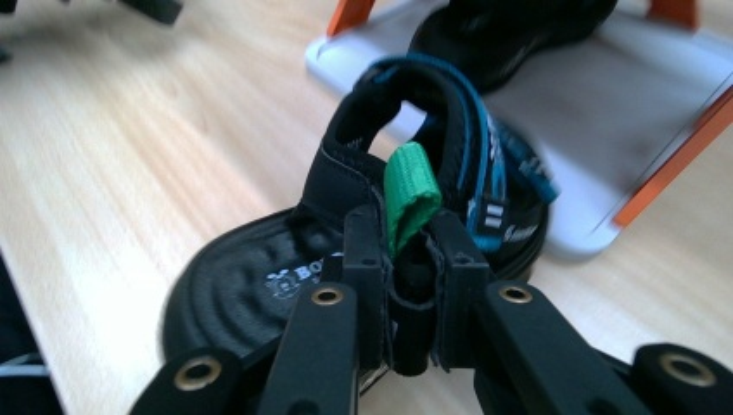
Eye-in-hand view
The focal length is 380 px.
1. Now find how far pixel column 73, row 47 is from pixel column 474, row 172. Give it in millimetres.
approx 353 millimetres
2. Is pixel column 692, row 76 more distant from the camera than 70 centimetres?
no
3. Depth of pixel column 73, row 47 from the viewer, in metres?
About 0.304 metres.
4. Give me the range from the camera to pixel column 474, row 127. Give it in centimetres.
That's 11.3 centimetres.
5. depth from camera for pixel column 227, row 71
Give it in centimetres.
That's 28.6 centimetres.
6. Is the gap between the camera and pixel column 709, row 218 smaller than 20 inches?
yes
